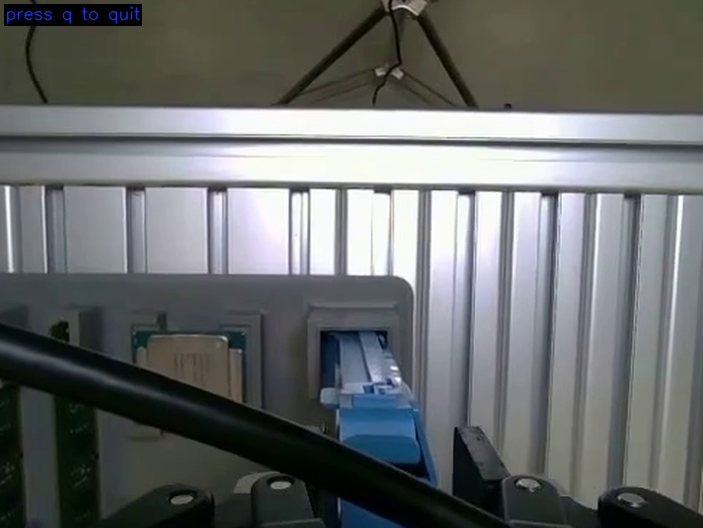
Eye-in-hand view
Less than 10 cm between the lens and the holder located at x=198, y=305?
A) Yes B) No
B
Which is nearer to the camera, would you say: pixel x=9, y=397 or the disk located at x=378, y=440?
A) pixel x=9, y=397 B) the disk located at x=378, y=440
B
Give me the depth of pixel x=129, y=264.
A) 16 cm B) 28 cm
B
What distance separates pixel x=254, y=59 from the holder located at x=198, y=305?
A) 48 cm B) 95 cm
B
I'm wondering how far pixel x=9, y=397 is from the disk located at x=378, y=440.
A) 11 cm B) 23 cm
B
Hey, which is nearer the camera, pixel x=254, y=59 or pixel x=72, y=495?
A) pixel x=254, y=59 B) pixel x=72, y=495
B
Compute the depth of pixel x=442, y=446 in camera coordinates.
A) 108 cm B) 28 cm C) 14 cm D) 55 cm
B
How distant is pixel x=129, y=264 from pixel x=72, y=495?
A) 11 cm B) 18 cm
A
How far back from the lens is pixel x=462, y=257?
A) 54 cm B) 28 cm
B
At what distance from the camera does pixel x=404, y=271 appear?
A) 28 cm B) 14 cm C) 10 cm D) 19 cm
A
